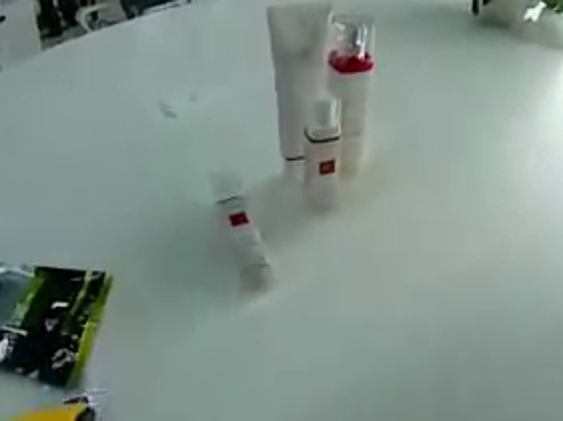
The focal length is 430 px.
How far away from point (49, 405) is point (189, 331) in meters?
0.136

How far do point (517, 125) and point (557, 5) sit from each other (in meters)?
0.605

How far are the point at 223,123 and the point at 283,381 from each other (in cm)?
36.2

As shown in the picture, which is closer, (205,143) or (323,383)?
(323,383)

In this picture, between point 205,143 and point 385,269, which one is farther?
point 205,143

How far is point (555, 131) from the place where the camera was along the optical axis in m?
0.527

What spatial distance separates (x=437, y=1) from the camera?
1071mm

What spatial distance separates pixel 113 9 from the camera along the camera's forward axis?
2106 millimetres

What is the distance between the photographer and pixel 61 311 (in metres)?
0.334

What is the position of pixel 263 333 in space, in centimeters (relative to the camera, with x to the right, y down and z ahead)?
(-1.6, 9.4, 31.7)

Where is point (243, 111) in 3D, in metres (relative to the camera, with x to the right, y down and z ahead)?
(-0.055, -0.136, 0.572)

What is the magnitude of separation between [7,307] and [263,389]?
0.858 ft

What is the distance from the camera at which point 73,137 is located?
0.557m

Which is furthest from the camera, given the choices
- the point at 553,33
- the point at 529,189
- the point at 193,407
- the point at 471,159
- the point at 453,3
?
the point at 453,3

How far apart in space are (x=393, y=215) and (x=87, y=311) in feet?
0.991

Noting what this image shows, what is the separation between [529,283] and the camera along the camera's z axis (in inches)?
13.01

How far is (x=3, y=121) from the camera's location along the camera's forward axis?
2.070 feet

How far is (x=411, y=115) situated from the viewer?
1.816 ft

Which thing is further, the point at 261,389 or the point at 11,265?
the point at 11,265

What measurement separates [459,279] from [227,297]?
200 mm

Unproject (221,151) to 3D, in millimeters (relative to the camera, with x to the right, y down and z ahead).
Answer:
(-73, -71, 503)

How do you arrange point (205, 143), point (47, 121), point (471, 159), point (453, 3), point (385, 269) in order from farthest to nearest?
point (453, 3), point (47, 121), point (205, 143), point (471, 159), point (385, 269)

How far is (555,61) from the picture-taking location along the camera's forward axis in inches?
29.86
